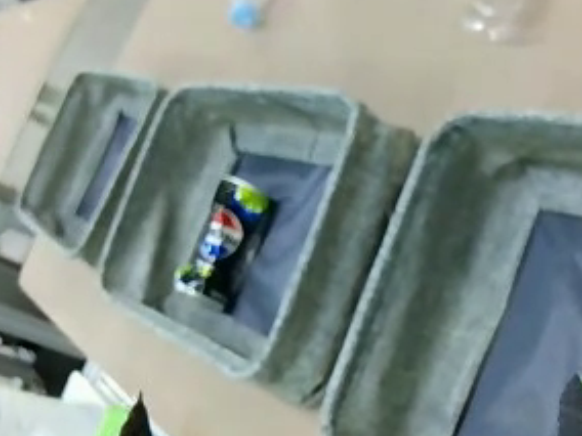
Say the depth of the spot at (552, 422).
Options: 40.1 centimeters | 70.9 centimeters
40.1 centimeters
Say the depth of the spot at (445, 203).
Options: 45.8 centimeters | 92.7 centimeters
45.8 centimeters
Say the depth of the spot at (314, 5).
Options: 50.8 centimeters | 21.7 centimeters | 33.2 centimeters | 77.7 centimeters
77.7 centimeters
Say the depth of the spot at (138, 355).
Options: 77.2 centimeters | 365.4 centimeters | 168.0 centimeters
77.2 centimeters
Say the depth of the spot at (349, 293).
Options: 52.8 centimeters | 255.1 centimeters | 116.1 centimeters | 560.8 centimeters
52.8 centimeters
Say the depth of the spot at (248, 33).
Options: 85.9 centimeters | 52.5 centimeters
85.9 centimeters
